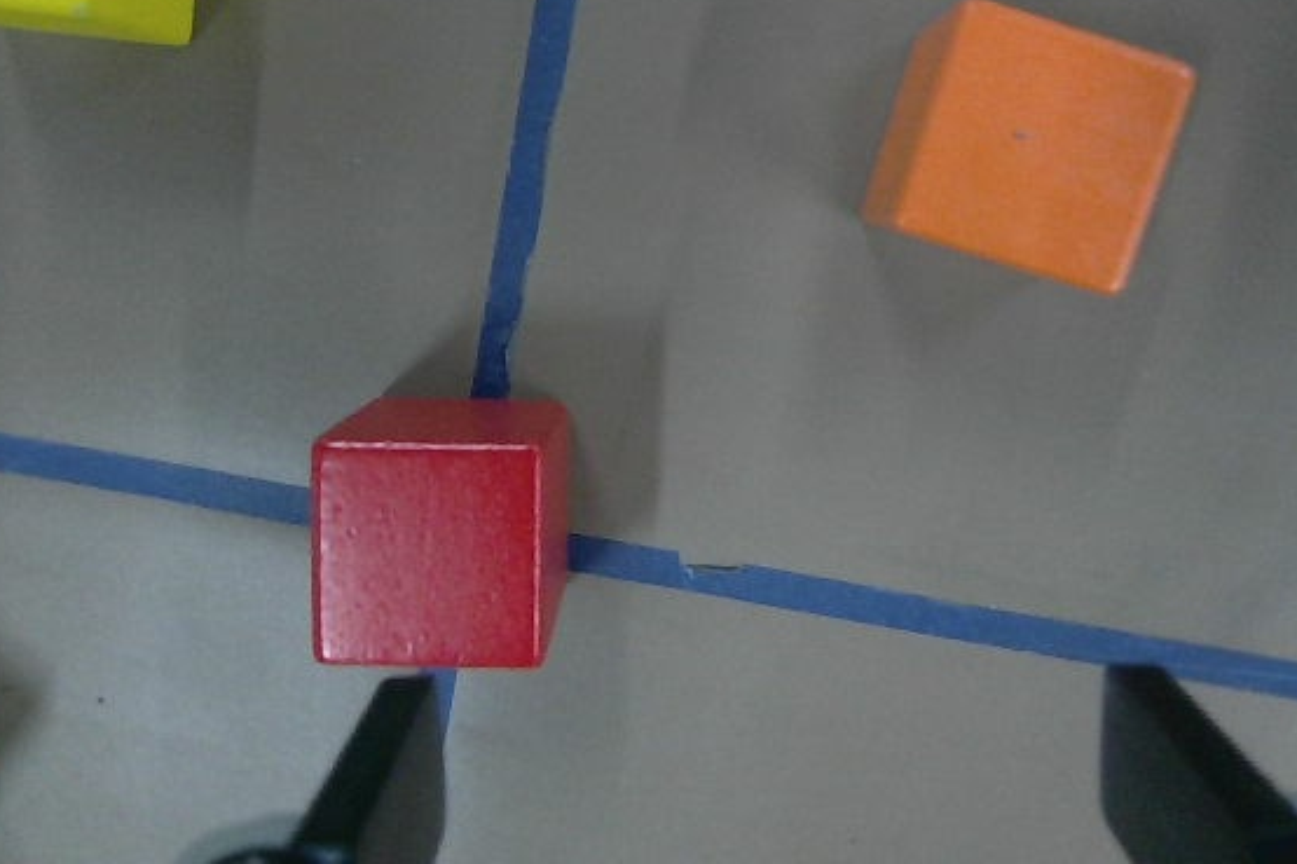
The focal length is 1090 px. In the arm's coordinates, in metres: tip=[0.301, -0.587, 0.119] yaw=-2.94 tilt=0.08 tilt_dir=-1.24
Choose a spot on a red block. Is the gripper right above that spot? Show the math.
Red block: pixel (441, 511)
Spot straight below the gripper: (737, 513)
Offset right in the image ~ -0.064 m
Offset up in the image ~ 0.013 m
Image right, in the arm's axes = (cos(yaw), sin(yaw)) = (cos(-2.94), sin(-2.94)) = (-0.980, -0.200)
Image up, in the arm's axes = (-sin(yaw), cos(yaw)) = (0.200, -0.980)
Move = offset right * image right + offset up * image up = -0.064 * (-0.980, -0.200) + 0.013 * (0.200, -0.980) = (0.065, 0.000) m
Target = tip + move = (0.301, -0.587) + (0.065, 0.000) = (0.366, -0.587) m
Length of the move = sqrt(0.065**2 + 0.000**2) = 0.065 m
Lined up (within 0.02 m)? 0.065 >= 0.02, so no
